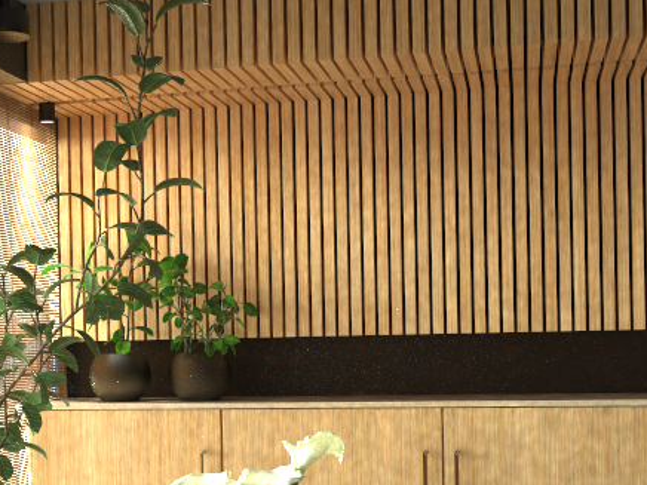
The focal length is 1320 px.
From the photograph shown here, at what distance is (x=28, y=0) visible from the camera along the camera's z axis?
7.14 metres

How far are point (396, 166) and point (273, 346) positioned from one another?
1339mm

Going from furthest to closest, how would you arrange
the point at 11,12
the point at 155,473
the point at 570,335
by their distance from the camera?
the point at 570,335, the point at 155,473, the point at 11,12

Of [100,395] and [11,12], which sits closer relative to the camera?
[11,12]

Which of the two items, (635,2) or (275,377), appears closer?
(635,2)

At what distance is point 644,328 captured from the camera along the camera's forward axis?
772cm

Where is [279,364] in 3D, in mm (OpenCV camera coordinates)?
(-272, 759, 8211)

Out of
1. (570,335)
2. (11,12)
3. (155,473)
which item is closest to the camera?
(11,12)

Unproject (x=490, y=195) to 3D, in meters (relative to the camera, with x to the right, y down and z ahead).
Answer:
(0.96, -0.27, 7.89)

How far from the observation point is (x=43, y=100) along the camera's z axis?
769cm

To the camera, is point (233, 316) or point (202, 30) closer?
point (202, 30)

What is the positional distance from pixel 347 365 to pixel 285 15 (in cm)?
226

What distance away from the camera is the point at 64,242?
27.1 feet

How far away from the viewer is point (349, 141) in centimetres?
804

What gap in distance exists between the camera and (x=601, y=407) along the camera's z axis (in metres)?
7.13

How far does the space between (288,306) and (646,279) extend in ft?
6.82

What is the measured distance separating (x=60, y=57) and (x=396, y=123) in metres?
2.07

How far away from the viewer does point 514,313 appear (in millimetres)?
8027

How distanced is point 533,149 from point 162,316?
7.95ft

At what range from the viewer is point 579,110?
7.86 m

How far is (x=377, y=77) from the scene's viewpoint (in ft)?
24.5

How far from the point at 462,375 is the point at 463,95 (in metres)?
1.66

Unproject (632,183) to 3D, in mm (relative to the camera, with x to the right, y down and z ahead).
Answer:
(1737, -324, 7782)
